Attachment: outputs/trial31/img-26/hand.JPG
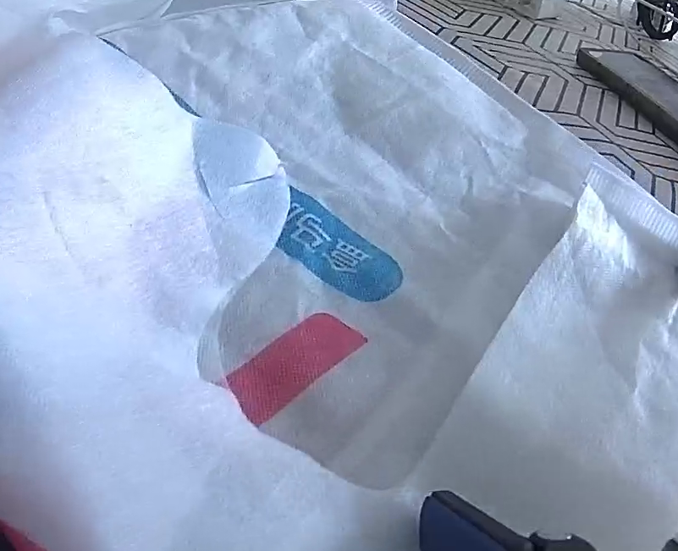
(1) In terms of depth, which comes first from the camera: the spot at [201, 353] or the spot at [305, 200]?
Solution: The spot at [201, 353].
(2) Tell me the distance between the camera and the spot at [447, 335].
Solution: ~19.3cm.
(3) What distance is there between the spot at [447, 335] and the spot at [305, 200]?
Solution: ~7.0cm.
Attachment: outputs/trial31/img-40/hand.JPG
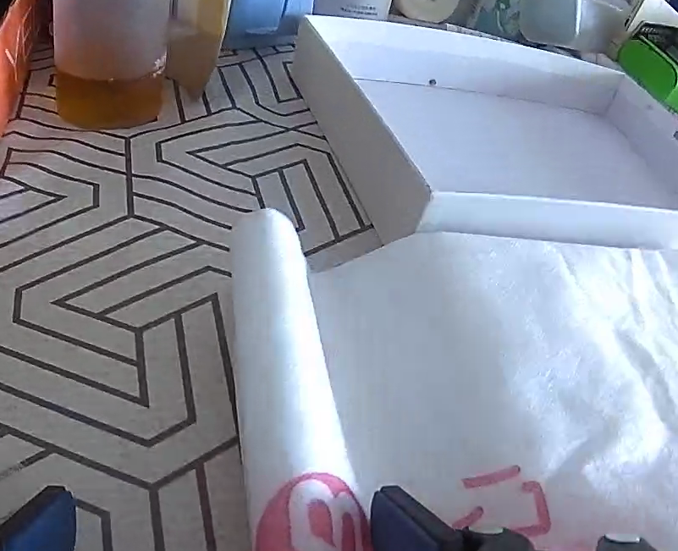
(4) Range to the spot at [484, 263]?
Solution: ~21.4cm.
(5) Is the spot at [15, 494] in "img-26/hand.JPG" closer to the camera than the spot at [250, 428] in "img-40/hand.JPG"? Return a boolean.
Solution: True
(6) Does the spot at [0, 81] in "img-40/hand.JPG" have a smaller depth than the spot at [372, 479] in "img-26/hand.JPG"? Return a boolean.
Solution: False
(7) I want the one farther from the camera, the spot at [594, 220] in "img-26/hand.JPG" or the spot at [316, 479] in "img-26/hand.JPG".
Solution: The spot at [594, 220] in "img-26/hand.JPG".
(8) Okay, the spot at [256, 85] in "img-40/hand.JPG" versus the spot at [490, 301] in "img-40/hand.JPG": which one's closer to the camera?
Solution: The spot at [490, 301] in "img-40/hand.JPG".
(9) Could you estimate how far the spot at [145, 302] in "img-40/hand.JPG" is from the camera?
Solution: ~21.5cm.
